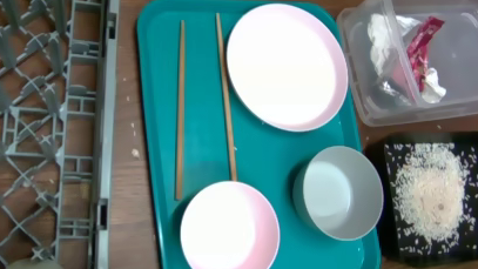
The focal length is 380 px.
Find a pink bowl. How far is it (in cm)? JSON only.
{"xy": [229, 222], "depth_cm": 46.1}
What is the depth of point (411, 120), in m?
0.582
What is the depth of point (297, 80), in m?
0.540
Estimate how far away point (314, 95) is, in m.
0.542
